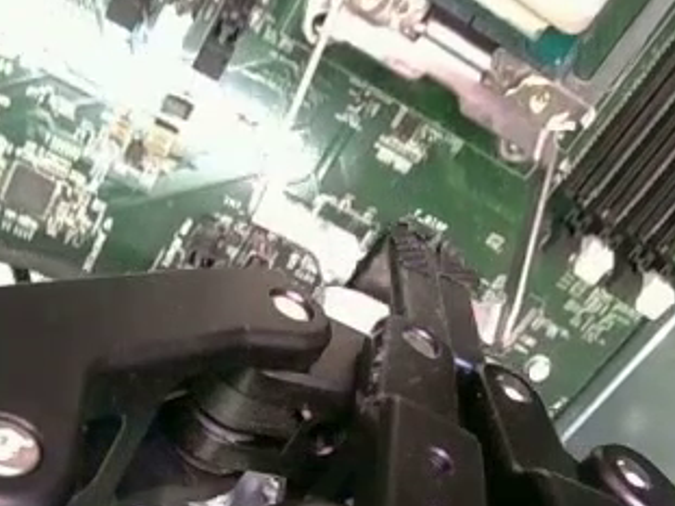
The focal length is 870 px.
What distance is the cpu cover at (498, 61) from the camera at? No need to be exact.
20 cm.
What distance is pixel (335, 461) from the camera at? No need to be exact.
10 cm.
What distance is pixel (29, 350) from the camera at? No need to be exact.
8 cm.
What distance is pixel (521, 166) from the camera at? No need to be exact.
22 cm.
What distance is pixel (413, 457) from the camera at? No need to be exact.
9 cm.
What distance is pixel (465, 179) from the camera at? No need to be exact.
22 cm.
